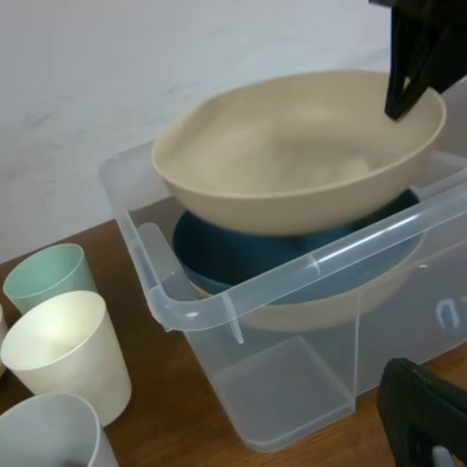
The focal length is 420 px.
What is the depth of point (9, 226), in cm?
60.2
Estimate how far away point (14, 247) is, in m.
0.62
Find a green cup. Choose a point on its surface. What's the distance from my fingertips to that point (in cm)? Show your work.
Where the fingertips would meet: at (178, 383), depth ≈ 9.5 cm
Green cup: at (61, 261), depth ≈ 40.0 cm
Forward = object depth − fingertip depth = 40.0 − 9.5 = 30.5 cm
Right of the fingertips ≈ -11.4 cm
Down from the fingertips ≈ -0.8 cm
Total distance = √(forward² + right² + down²) = √(30.5² + (-11.4)² + (-0.8)²) = 32.6 cm
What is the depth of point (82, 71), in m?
0.54
